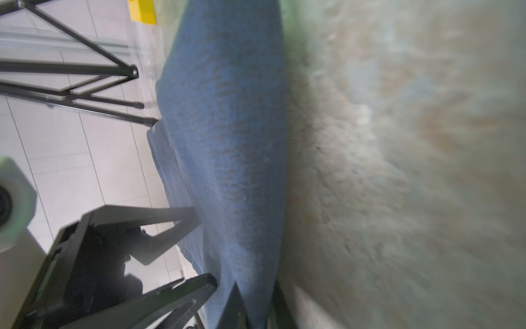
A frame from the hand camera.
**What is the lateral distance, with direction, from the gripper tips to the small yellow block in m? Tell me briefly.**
Around 0.133 meters left.

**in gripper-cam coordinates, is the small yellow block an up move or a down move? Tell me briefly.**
Needs to go up.

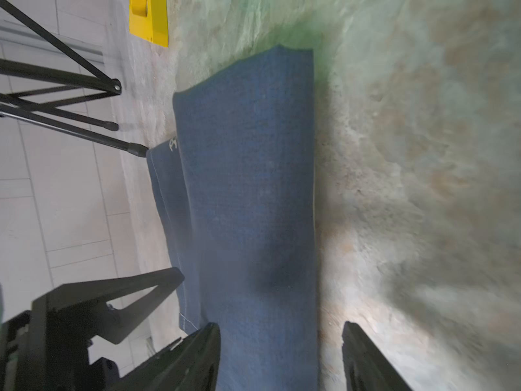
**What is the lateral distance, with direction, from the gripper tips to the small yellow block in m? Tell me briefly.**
Around 0.140 meters left.

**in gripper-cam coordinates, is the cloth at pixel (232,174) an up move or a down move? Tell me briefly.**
Needs to go up.

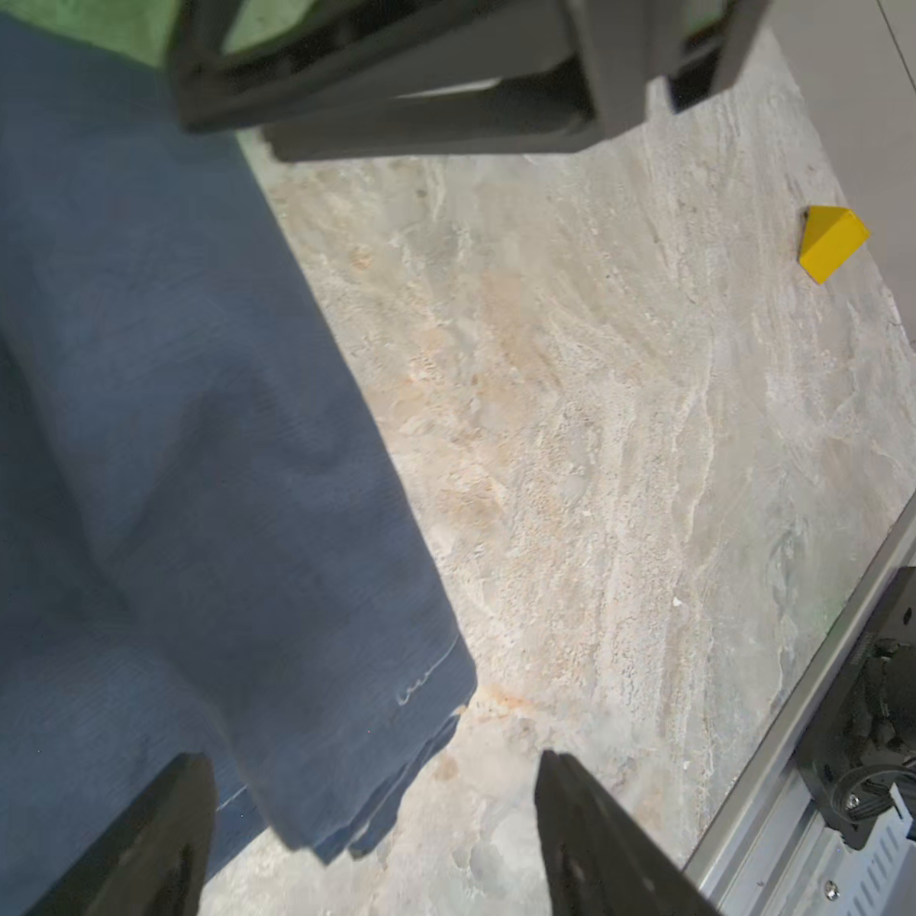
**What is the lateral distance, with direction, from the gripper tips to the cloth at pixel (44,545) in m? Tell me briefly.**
Around 0.112 meters left.

